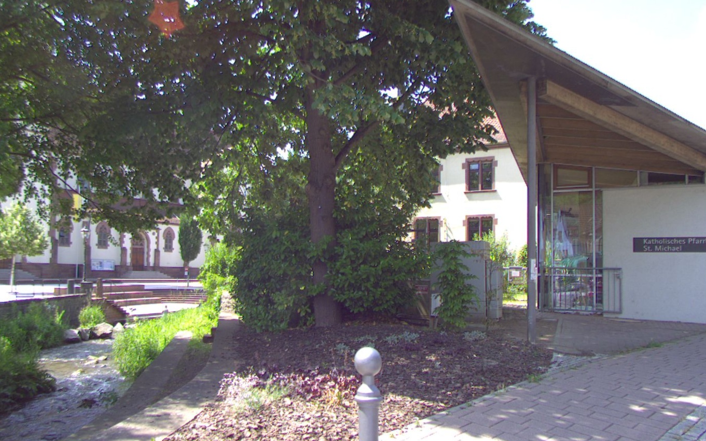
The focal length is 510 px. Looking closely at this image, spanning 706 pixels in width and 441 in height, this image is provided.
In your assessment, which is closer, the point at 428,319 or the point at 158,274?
the point at 428,319

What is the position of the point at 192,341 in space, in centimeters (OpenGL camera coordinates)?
(-437, -316, -1350)

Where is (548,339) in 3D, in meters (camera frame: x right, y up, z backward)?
(2.97, -1.78, -8.29)

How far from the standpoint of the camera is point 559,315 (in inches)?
455

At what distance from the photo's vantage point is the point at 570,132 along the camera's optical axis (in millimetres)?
11110

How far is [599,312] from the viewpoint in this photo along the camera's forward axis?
12.9 metres

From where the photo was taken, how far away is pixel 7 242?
96.2ft

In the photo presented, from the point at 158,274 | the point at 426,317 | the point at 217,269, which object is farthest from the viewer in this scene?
the point at 158,274

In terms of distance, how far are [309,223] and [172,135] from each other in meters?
4.27

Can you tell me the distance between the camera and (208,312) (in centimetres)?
1726

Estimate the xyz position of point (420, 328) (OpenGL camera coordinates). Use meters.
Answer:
(1.18, -1.84, -9.29)

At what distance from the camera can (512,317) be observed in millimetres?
11521

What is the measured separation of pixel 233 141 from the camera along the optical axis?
13.8 meters

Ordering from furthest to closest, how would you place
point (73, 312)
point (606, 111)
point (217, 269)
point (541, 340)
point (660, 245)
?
point (73, 312), point (217, 269), point (660, 245), point (606, 111), point (541, 340)

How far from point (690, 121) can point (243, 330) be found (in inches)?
357

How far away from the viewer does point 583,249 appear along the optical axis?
1323cm

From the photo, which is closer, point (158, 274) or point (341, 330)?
point (341, 330)

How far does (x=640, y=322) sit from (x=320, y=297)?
6.39 meters

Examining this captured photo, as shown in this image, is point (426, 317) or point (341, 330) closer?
point (341, 330)

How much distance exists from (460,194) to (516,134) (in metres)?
19.1

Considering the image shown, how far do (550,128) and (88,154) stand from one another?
9.53m

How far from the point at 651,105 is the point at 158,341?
12419 millimetres

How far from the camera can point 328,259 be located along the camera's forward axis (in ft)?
31.8
